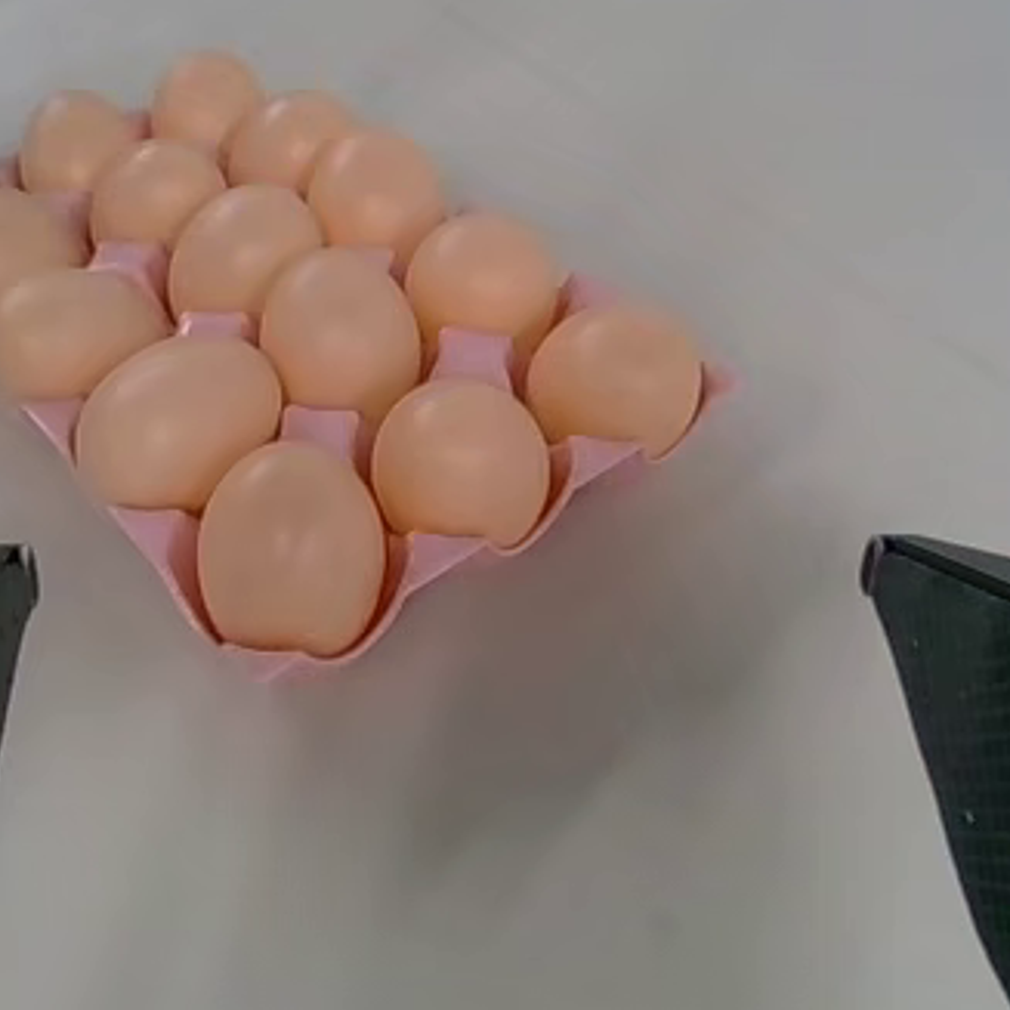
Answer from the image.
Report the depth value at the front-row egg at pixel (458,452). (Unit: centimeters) 26.3
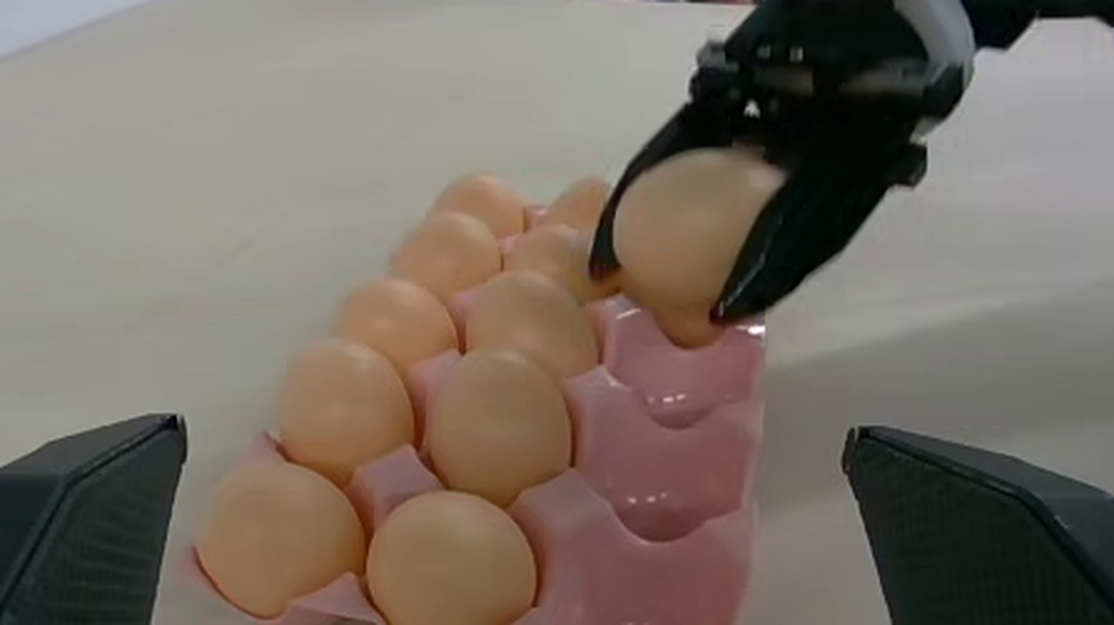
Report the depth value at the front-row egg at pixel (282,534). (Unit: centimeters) 23.0
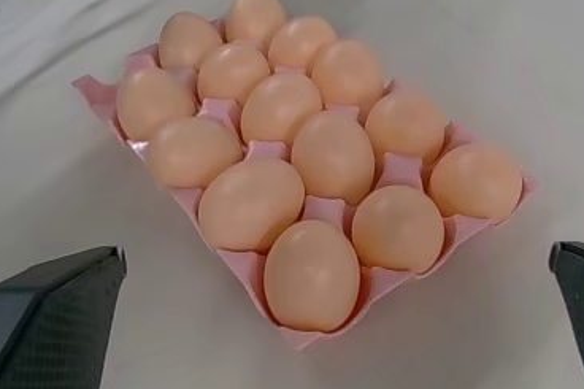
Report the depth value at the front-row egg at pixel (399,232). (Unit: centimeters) 26.3
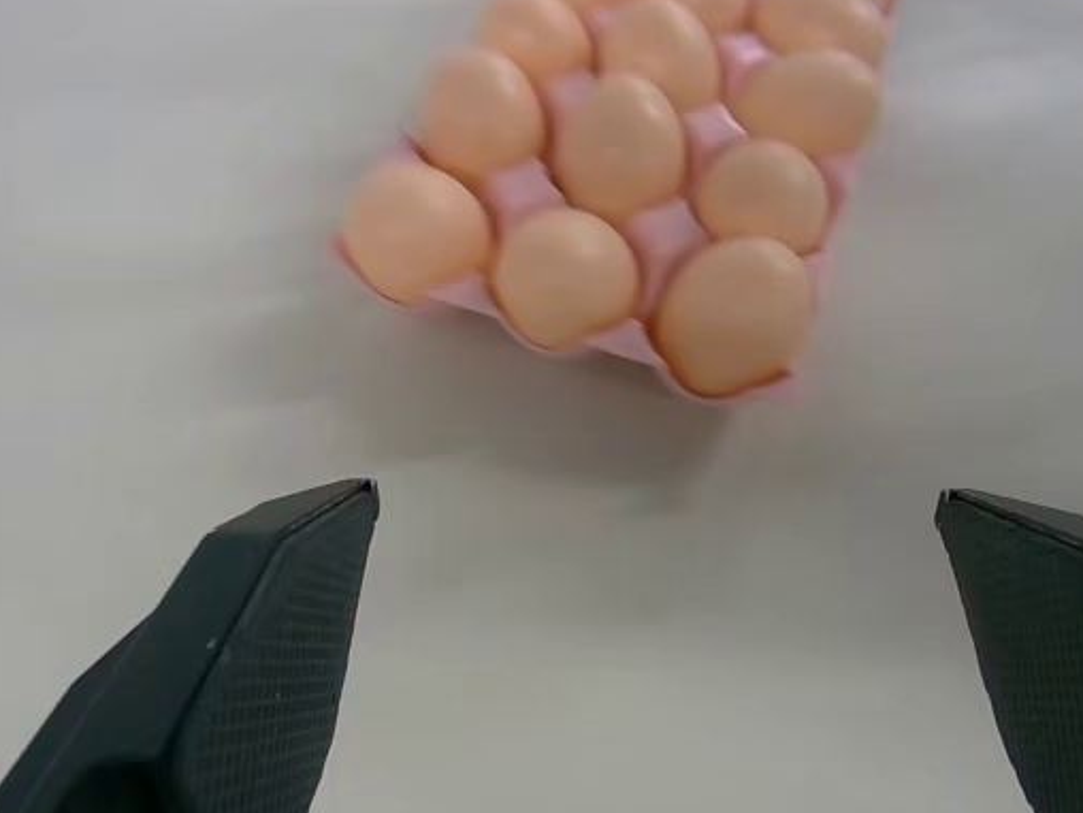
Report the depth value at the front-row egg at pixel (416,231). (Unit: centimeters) 22.4
